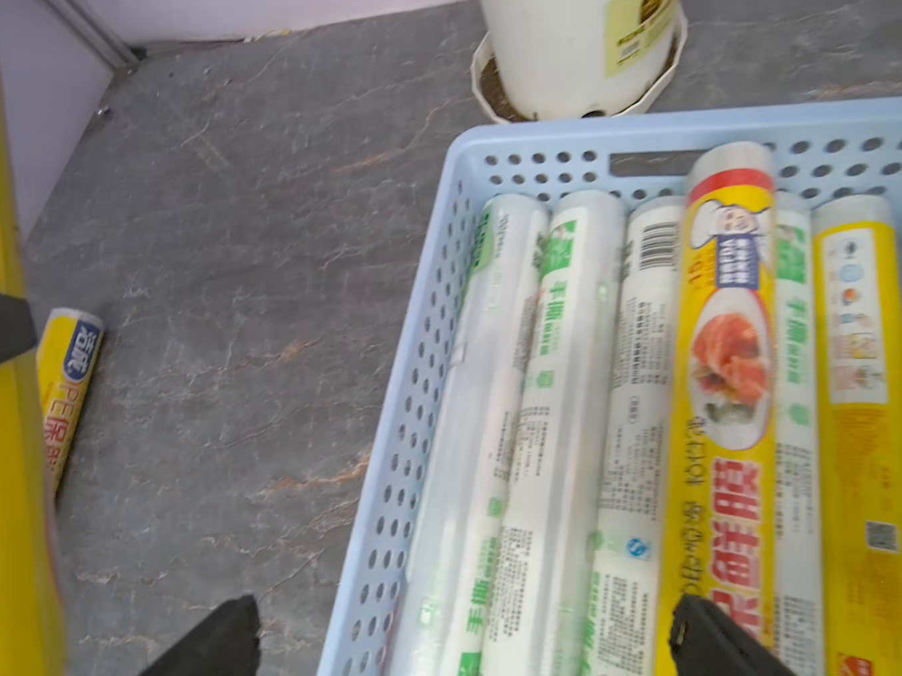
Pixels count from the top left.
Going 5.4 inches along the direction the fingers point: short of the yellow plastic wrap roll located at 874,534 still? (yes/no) No.
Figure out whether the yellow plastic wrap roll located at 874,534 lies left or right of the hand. Right for the yellow plastic wrap roll located at 874,534.
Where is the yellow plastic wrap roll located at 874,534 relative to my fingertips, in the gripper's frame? The TCP reaches the yellow plastic wrap roll located at 874,534 after a tool-frame translation of 6.9 inches right, 2.1 inches down and 3.2 inches forward.
